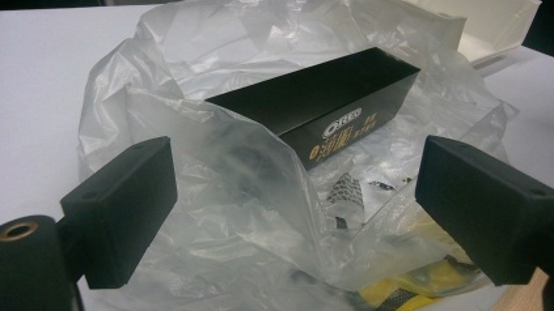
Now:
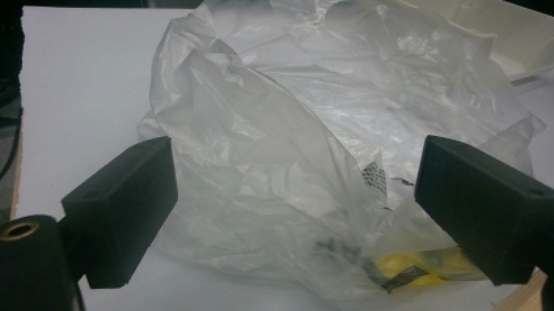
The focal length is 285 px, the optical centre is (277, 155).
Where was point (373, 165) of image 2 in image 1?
[347, 176]
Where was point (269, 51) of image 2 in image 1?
[229, 52]
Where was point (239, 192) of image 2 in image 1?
[195, 238]
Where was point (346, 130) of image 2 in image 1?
hidden
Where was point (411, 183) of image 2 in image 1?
[391, 187]
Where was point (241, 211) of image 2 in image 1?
[200, 257]
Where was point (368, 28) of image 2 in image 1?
[334, 19]
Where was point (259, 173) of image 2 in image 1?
[217, 213]
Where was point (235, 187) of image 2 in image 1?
[190, 232]
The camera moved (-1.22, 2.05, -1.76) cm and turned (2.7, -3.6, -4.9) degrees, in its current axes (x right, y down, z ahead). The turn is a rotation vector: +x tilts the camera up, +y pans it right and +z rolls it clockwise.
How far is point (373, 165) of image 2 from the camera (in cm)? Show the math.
In image 1: (347, 176)
Lens distortion: small
With the camera's turn undone = (347, 176) rotated by (-2.7, 3.6, 4.9) degrees = (364, 197)
Parallax in y = 197 − 165 = 32 px
Pixels from centre = 197 − 155 = 42 px
Depth = (focal length × move down − pixels from centre × move ahead) / parallax = (285 × 2.05 − 42 × (-1.76)) / 32 = (584.25 − (-73.92)) / 32 = 658.17 / 32 = 20.6 cm
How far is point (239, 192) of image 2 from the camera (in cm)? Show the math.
In image 1: (195, 238)
Lens distortion: small
With the camera's turn undone = (195, 238) rotated by (-2.7, 3.6, 4.9) degrees = (206, 245)
Parallax in y = 245 − 192 = 53 px
Pixels from centre = 245 − 155 = 90 px
Depth = (focal length × move down − pixels from centre × move ahead) / parallax = (285 × 2.05 − 90 × (-1.76)) / 53 = (584.25 − (-158.4)) / 53 = 742.65 / 53 = 14.0 cm
